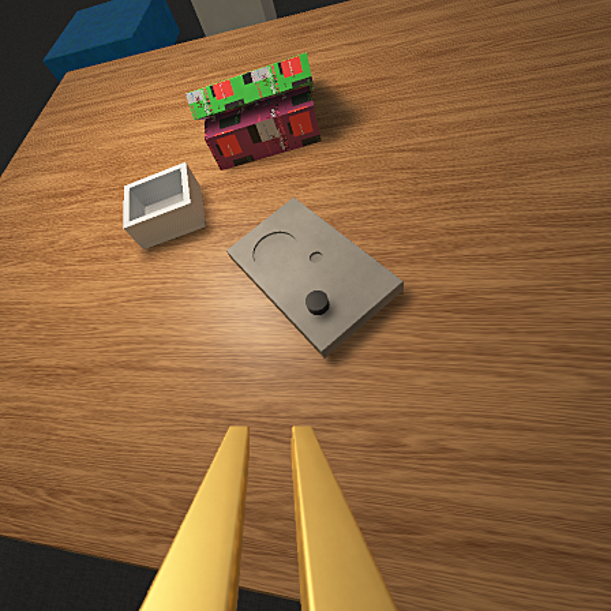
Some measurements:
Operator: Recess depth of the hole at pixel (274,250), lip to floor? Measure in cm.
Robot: 0.3cm.
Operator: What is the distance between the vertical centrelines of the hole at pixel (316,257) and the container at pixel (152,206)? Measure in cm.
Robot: 21.7cm.
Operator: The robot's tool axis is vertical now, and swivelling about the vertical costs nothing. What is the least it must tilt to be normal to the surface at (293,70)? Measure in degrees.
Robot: 55°.
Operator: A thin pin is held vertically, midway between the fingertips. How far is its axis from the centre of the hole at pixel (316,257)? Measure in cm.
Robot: 20.6cm.
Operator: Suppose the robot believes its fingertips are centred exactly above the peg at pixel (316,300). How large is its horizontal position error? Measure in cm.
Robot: 15.2cm.
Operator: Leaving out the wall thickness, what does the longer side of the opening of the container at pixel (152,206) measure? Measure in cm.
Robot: 7.1cm.
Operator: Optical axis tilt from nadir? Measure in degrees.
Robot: 31°.
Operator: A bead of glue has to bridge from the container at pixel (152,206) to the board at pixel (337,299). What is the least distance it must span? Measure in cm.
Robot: 6.7cm.
